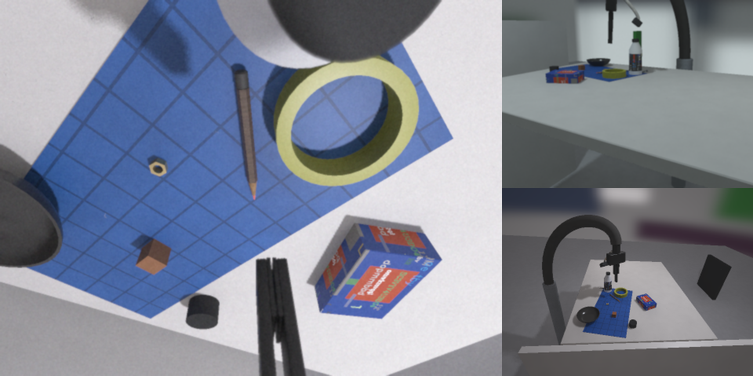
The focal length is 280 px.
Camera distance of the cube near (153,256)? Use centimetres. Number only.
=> 28.2
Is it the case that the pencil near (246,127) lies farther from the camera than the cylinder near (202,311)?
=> nope
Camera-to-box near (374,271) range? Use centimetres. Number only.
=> 27.9
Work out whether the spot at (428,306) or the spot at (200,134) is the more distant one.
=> spot at (428,306)
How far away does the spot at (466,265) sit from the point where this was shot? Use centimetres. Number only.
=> 33.3
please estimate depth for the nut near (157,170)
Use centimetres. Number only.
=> 23.7
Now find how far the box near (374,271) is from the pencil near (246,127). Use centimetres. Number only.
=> 19.5
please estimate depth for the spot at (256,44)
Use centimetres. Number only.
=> 8.3
